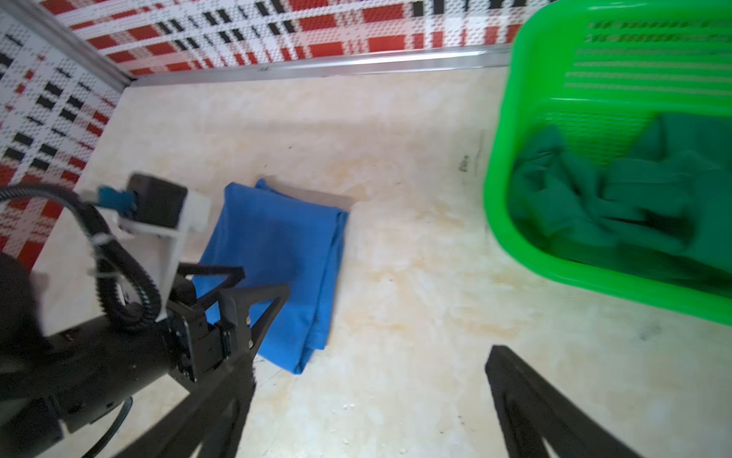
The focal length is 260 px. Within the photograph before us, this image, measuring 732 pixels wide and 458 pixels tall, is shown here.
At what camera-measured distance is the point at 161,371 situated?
0.614ft

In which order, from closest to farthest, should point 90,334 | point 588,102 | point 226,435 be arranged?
point 226,435
point 90,334
point 588,102

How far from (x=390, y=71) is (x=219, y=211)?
0.341m

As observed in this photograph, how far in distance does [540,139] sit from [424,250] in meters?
0.172

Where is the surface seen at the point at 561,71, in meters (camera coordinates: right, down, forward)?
(0.217, -0.162, 0.290)

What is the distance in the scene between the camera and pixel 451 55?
1.311 feet

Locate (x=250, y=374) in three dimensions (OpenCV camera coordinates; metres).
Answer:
(-0.044, 0.052, 0.095)

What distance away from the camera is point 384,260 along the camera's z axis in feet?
1.039

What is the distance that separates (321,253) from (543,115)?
1.033 ft

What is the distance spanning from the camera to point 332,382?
28.8 cm

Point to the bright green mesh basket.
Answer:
(555, 79)

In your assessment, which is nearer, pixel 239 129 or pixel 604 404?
pixel 604 404

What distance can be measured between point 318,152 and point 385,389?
1.002ft

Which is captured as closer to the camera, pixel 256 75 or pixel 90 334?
pixel 90 334

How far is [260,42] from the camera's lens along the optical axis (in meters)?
0.485

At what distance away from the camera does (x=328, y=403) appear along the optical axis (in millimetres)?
283

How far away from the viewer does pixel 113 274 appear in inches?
6.73

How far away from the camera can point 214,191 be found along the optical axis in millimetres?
416
